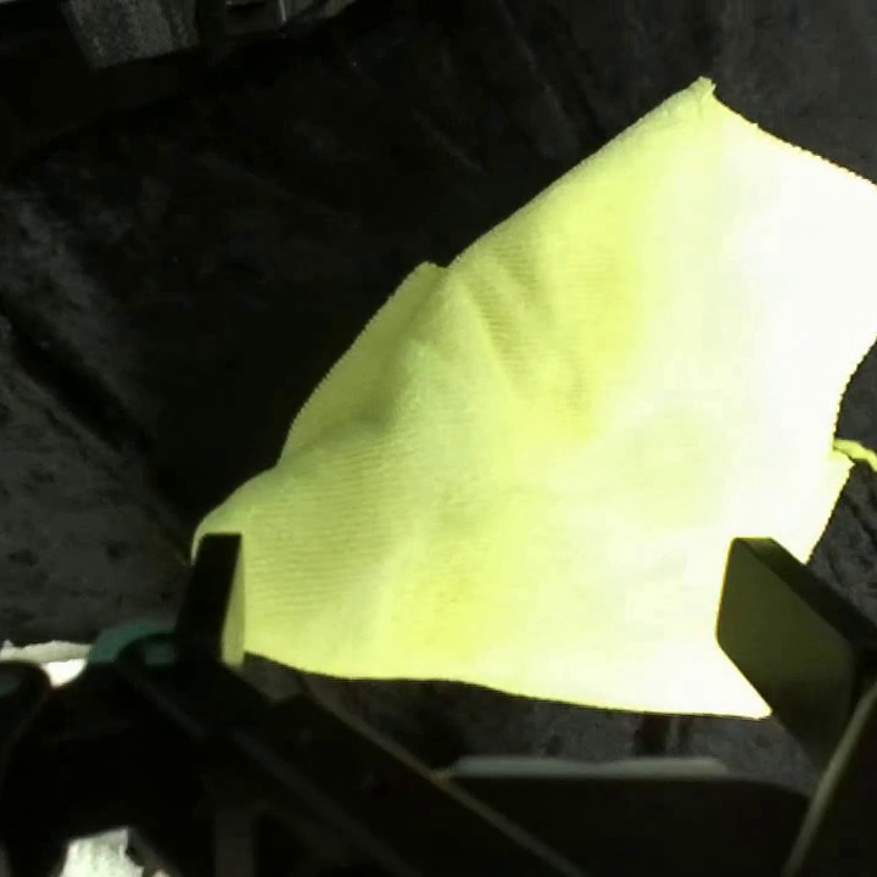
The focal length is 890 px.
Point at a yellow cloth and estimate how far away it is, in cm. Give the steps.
Pixel: (569, 415)
Opposite edges: (446, 680), (783, 142)
Size in the image = sqrt((783 - 446)**2 + (680 - 142)**2) = 635 px
Actual size ~ 17.0 cm
Depth = focal length * actual size / size in the image = 890 * 17.0 / 635 = 23.8 cm
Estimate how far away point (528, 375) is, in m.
0.224
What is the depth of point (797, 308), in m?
0.253
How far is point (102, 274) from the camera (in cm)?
24.0
